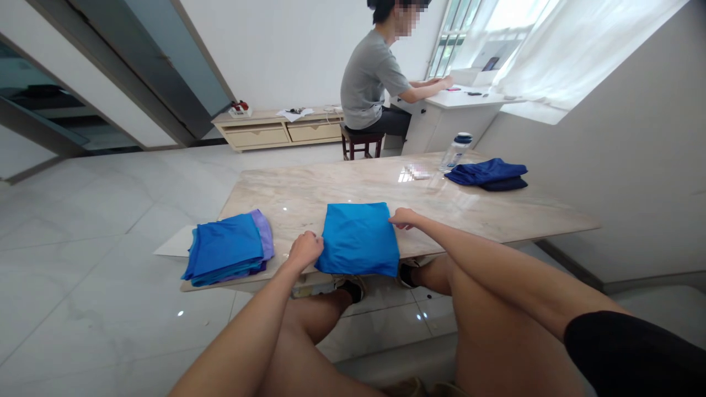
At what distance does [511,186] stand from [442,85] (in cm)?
86.4

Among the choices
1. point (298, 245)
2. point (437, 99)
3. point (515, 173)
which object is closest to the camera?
point (298, 245)

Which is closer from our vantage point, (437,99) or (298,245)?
(298,245)

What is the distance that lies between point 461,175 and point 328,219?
64.7 centimetres

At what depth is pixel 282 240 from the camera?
1.836ft

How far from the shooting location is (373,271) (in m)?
0.467

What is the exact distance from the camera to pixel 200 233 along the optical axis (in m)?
0.502

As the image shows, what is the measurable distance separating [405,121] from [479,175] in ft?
2.766

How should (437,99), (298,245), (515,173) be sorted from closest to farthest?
(298,245) → (515,173) → (437,99)

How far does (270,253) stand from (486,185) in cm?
89.8

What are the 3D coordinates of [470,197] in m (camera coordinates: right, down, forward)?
(0.490, -0.012, 0.696)

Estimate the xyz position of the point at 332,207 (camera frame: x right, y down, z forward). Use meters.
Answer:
(-0.062, 0.042, 0.618)

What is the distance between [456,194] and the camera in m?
0.710

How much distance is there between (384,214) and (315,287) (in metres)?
0.575

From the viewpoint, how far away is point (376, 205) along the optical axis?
65.2 cm

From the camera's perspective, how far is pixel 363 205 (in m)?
0.645

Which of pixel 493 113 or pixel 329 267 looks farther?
pixel 493 113

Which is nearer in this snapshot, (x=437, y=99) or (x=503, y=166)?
(x=503, y=166)

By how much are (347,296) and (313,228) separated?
329 mm

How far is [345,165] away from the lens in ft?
3.018

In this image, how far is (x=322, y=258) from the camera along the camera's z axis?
1.590ft

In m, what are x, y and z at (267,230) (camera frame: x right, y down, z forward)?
(-0.275, 0.136, 0.571)

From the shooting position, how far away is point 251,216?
1.864 ft
